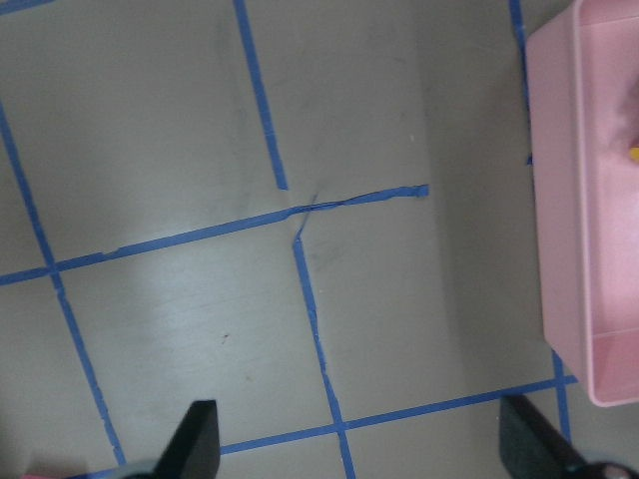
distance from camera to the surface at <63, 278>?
About 0.462 m.
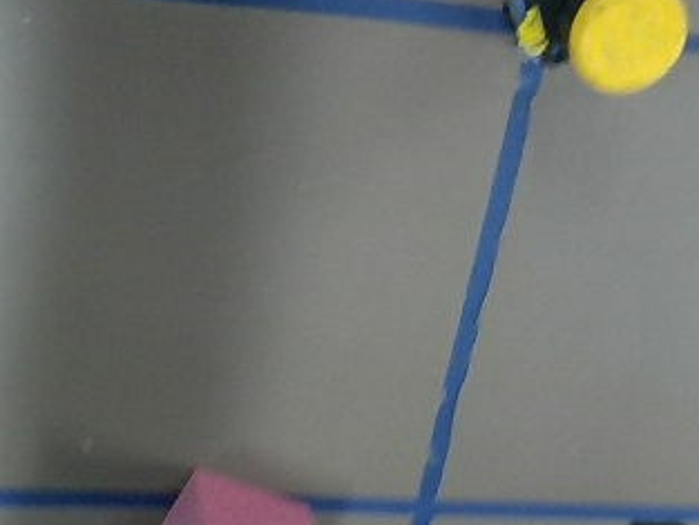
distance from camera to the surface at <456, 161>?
About 0.435 m.
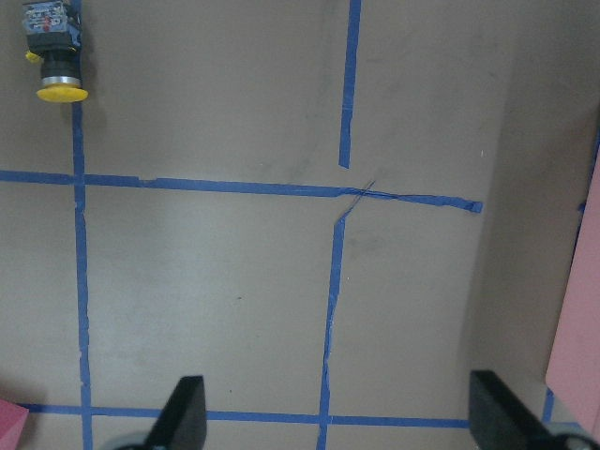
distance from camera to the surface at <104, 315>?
About 0.423 m.
